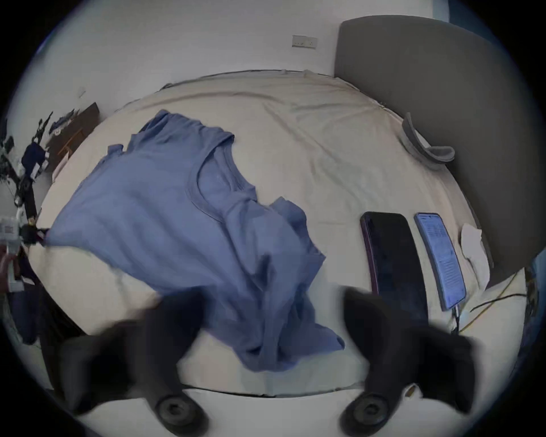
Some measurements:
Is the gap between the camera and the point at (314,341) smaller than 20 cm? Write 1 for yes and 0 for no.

1

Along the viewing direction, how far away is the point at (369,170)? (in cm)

around 24.9 cm

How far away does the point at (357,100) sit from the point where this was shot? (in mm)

around 483 mm

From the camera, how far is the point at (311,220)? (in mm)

around 194 mm

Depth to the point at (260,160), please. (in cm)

around 24.8 cm

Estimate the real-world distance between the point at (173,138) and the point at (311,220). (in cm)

around 34.0 cm

